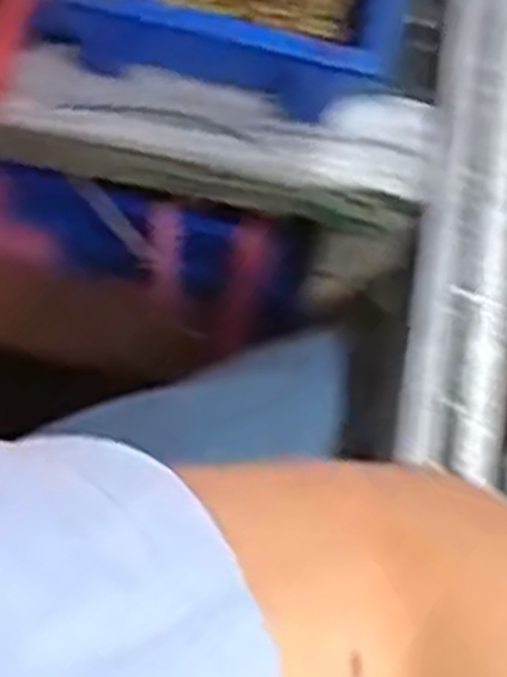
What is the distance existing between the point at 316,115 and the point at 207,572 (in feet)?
1.110

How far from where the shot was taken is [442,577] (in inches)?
9.33

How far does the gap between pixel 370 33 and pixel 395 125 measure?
0.222 feet

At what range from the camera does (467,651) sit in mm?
235

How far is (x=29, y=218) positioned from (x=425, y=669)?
586mm

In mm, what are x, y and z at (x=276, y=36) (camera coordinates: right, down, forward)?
(10, -130, 461)

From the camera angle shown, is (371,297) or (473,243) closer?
(473,243)

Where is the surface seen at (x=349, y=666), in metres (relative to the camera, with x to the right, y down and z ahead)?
(0.019, 0.064, 0.225)

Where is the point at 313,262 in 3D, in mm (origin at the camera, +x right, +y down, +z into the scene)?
(33, -42, 600)

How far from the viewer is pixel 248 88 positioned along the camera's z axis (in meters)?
0.504

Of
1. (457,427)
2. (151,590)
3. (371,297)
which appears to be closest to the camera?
(151,590)

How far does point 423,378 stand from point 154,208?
0.771 ft

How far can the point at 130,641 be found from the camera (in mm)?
188

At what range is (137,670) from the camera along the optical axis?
0.614 ft

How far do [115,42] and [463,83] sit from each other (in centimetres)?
18.5

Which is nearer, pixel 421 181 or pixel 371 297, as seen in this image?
pixel 421 181

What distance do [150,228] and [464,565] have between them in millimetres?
467

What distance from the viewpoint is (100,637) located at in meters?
0.185

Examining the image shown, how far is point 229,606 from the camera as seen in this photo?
204 millimetres

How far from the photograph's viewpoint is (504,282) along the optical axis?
52.7 cm

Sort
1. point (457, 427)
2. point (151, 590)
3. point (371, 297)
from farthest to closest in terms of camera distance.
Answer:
point (371, 297), point (457, 427), point (151, 590)

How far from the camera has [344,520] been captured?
239 mm

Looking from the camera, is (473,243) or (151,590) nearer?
(151,590)
